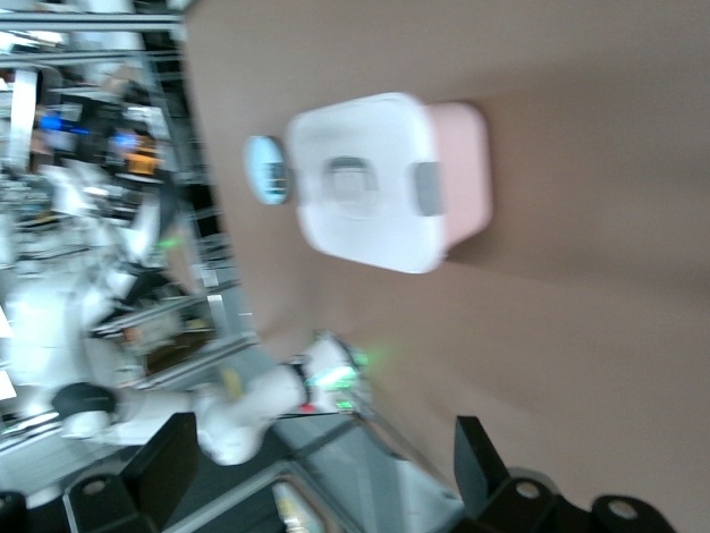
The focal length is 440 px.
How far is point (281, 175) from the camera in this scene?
1.135 m

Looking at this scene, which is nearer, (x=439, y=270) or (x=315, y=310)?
(x=439, y=270)

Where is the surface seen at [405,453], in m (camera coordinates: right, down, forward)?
(0.123, 0.453, 1.062)

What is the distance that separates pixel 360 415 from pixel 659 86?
3.213ft

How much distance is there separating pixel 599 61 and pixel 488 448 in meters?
0.503

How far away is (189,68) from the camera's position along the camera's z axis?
4.739 feet

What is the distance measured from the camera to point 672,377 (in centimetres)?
51.1

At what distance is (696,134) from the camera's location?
1.395ft

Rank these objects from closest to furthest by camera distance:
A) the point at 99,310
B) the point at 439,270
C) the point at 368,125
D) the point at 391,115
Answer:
the point at 391,115 < the point at 368,125 < the point at 439,270 < the point at 99,310

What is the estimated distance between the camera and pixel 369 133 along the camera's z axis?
579 millimetres

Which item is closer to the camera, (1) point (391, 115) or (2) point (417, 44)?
(1) point (391, 115)

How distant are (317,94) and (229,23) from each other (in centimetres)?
42.1

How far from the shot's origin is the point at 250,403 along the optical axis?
3.340 ft

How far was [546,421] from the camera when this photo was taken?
0.684 meters

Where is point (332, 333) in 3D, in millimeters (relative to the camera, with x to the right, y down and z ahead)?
(-59, 182, 1185)

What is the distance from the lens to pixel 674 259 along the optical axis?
473 mm

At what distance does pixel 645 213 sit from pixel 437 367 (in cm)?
49.1

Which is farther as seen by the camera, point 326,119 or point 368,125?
point 326,119

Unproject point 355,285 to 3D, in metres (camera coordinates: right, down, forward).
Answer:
(0.001, 0.043, 1.019)

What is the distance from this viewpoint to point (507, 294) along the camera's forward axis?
2.202 feet

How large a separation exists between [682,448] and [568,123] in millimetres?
419

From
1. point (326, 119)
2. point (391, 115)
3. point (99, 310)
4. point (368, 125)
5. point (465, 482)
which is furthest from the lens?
point (99, 310)

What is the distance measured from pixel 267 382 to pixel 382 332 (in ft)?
1.038
